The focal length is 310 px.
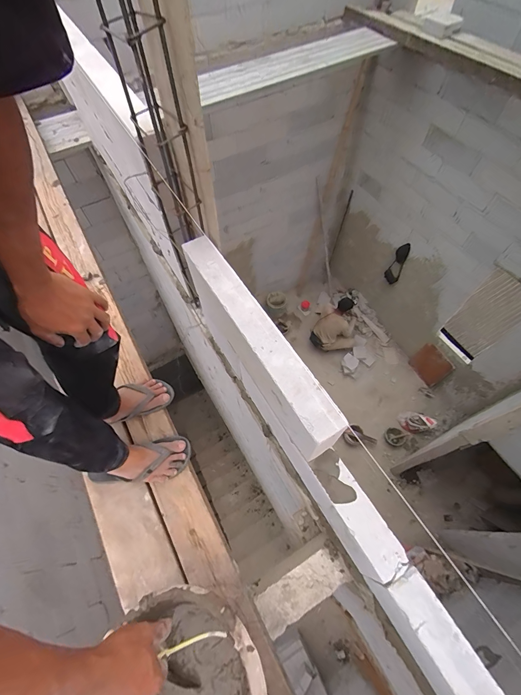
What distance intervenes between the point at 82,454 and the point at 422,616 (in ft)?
2.49

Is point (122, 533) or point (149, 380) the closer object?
point (122, 533)

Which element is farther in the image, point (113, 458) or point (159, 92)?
point (113, 458)

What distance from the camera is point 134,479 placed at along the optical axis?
33.87 inches

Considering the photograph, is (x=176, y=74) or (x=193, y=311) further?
(x=193, y=311)

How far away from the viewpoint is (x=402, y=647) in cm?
74.3

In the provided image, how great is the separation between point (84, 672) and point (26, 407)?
354 mm

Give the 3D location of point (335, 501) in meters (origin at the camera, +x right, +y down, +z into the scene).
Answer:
(0.168, 0.347, 0.704)

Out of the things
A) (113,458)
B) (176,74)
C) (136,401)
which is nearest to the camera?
(176,74)

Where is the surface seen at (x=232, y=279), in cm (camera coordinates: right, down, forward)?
(-6.7, -16.5, 76.4)

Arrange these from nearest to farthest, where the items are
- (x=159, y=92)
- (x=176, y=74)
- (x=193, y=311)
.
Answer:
(x=176, y=74)
(x=159, y=92)
(x=193, y=311)

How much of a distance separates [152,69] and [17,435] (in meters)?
0.74

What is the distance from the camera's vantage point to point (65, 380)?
733mm

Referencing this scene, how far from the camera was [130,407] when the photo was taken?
36.95 inches

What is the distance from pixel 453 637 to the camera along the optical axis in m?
0.59

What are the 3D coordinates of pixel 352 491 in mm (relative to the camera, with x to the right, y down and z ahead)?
(208, 328, 711)

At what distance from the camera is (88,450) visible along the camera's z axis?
689 mm

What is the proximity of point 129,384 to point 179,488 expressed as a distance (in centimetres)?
35.9

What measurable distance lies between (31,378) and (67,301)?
13.4 centimetres

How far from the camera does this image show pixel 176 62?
21.35 inches

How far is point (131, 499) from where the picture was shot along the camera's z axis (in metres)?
0.86

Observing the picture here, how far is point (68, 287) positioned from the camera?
524 millimetres

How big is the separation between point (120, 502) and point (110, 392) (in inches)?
11.77
